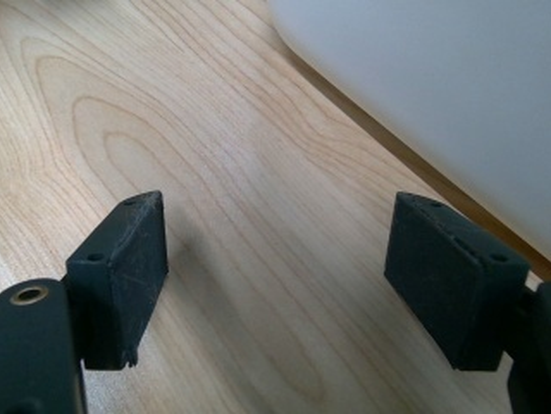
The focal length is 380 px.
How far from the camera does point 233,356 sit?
0.308ft

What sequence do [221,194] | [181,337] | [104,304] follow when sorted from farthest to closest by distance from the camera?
[221,194] → [181,337] → [104,304]

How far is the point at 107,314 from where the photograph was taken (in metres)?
0.064

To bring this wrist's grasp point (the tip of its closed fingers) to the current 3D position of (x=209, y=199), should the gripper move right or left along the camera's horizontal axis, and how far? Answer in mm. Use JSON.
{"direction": "left", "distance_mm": 21}

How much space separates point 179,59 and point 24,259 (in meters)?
0.091

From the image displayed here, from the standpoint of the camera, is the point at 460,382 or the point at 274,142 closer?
the point at 460,382

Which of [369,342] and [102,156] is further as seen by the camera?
[102,156]

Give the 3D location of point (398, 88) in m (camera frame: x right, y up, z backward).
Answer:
(0.034, 0.033, -0.107)

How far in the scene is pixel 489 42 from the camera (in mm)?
83

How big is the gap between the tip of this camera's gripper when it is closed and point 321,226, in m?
0.013

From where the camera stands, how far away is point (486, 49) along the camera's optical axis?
0.084 meters

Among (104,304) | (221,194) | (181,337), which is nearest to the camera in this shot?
(104,304)

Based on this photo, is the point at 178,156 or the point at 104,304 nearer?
the point at 104,304

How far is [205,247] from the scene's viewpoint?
0.352ft

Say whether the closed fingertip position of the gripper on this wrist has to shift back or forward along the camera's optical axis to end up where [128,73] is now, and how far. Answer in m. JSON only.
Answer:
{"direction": "forward", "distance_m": 0.026}

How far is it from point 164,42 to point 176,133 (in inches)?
1.90

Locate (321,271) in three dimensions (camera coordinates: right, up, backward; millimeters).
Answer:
(13, -18, -107)

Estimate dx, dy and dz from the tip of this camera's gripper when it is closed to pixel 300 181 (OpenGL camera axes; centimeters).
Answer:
(0.8, 1.4, -0.8)

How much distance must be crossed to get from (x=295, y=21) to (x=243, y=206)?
0.209 feet

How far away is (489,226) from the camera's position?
102mm

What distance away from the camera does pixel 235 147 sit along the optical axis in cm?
12.5

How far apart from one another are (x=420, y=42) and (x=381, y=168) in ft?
0.136

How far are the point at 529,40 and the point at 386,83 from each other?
3.7 centimetres

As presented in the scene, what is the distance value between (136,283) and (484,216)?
92mm

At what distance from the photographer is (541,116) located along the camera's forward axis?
8.3 cm

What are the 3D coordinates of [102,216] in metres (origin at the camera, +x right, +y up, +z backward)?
(-0.052, -0.003, -0.109)

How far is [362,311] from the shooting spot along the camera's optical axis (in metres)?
0.102
